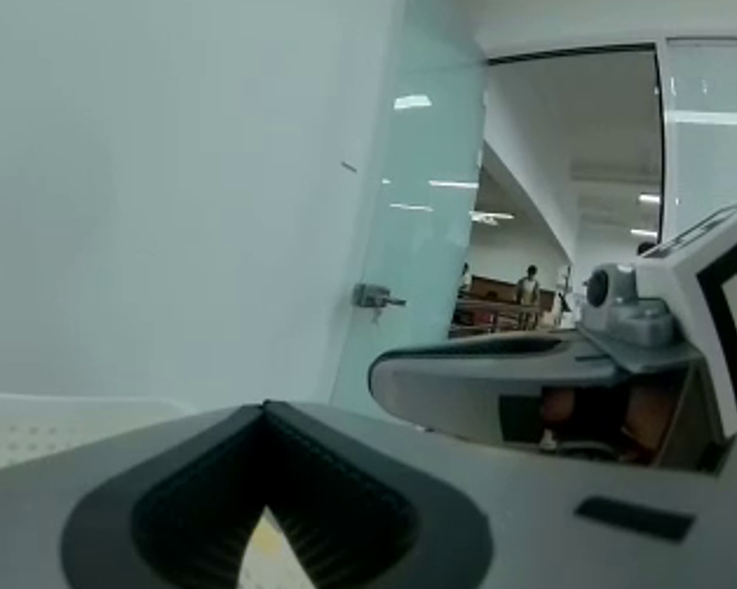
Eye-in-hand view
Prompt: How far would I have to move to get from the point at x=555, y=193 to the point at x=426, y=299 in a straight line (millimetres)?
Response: 3807 mm.

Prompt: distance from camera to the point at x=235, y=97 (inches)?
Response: 29 in.

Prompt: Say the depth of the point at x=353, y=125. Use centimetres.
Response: 111 cm.

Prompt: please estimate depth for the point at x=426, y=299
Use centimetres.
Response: 160 cm.

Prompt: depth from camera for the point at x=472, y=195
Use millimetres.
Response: 1817 mm.

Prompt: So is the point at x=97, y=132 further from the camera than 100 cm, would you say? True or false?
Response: False.

